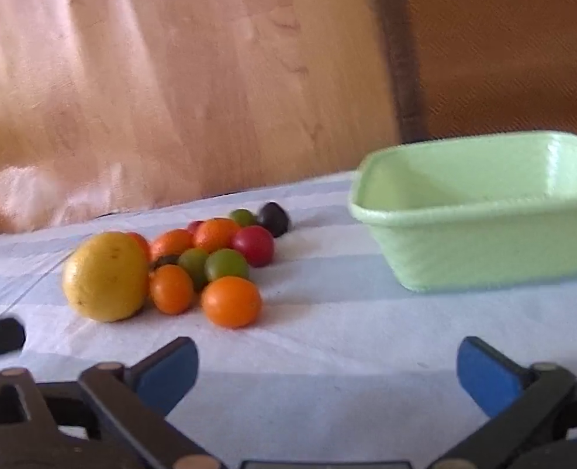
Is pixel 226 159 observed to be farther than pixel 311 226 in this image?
Yes

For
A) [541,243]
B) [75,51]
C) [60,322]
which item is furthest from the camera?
[75,51]

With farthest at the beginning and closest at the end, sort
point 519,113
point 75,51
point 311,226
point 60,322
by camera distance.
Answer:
point 75,51 → point 519,113 → point 311,226 → point 60,322

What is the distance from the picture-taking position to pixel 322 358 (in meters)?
0.201

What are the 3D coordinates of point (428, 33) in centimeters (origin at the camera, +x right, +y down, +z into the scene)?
(15.2, -22.5, 43.0)

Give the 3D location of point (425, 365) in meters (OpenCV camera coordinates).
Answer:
(0.059, 0.057, 0.177)

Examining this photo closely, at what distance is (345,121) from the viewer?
1.679ft

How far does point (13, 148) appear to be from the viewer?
2.149ft

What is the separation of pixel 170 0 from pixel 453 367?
0.537 metres

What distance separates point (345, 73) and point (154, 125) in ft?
0.884

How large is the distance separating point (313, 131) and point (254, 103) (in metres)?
0.083

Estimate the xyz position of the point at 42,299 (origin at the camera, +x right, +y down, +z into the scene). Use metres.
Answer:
(-0.223, 0.057, 0.345)

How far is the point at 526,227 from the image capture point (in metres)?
0.184

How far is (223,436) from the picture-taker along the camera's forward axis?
16.6 centimetres

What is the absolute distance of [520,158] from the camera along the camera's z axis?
1.023ft

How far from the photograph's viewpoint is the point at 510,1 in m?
0.388

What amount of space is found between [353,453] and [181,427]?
77 millimetres

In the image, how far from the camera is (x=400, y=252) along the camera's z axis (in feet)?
0.708

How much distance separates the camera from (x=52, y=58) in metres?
0.567

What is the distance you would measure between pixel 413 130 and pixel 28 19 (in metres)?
0.610

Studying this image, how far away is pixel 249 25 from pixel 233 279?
14.73 inches

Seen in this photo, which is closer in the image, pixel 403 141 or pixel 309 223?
pixel 309 223

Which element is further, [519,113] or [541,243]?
[519,113]
